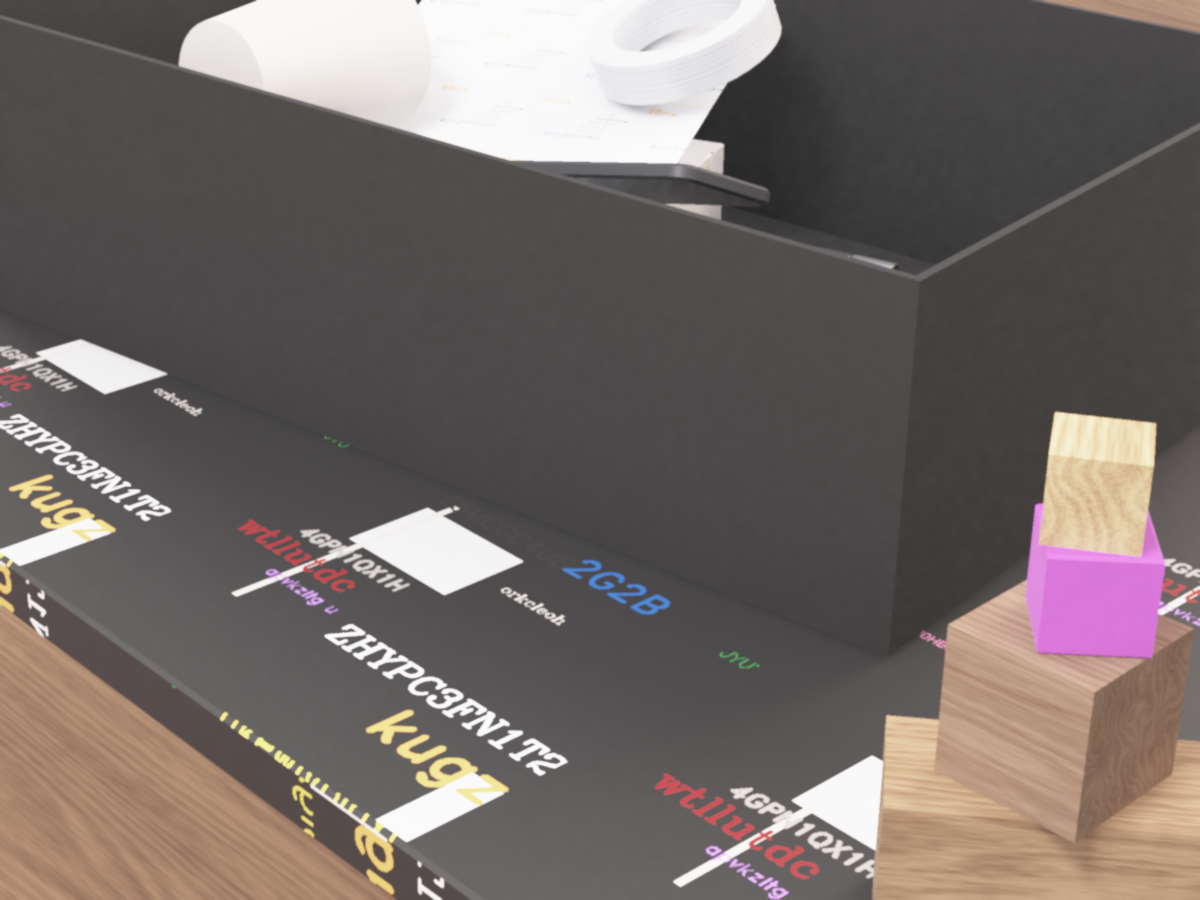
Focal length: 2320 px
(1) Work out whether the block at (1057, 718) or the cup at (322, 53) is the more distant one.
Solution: The cup
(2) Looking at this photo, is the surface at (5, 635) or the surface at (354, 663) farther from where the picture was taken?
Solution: The surface at (5, 635)
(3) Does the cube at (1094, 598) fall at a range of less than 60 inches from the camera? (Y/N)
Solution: Y
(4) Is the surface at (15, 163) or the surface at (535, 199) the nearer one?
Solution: The surface at (535, 199)
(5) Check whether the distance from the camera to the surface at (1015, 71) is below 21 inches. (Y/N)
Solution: N
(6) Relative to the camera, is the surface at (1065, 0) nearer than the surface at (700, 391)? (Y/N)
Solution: N
